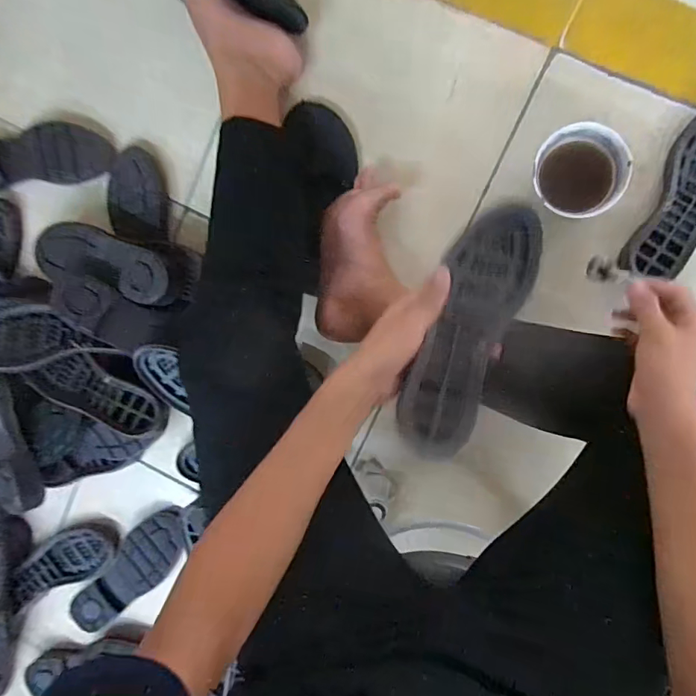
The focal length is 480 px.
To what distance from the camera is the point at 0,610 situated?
806 millimetres

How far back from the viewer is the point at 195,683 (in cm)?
32.6

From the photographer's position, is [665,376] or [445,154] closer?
[665,376]

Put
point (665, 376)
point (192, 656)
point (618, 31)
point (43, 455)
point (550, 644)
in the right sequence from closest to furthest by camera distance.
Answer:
point (192, 656), point (665, 376), point (550, 644), point (618, 31), point (43, 455)

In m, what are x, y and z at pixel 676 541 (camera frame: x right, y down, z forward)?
(0.259, 0.152, 0.358)

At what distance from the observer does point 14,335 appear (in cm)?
69.6

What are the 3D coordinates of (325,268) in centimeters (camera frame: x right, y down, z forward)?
(-2.9, -10.7, 66.1)

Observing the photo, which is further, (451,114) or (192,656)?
(451,114)

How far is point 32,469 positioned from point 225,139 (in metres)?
0.535

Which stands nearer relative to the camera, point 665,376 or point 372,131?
point 665,376

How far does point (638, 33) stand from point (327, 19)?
1.344 ft

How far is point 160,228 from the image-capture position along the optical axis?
753mm

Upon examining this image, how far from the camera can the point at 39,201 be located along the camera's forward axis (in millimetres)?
769

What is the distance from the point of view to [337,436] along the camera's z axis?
15.86 inches

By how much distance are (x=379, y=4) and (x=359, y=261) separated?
1.128ft

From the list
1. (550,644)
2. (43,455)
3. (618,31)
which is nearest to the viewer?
(550,644)

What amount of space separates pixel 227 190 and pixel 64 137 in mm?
313

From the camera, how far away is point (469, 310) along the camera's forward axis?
0.455 m

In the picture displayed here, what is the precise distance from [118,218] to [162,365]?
0.827 ft

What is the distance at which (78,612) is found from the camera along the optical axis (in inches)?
31.03

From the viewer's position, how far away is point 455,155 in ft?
2.312

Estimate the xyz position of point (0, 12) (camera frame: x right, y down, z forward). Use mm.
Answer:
(-523, -506, 781)

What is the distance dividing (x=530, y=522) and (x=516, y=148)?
1.592 ft
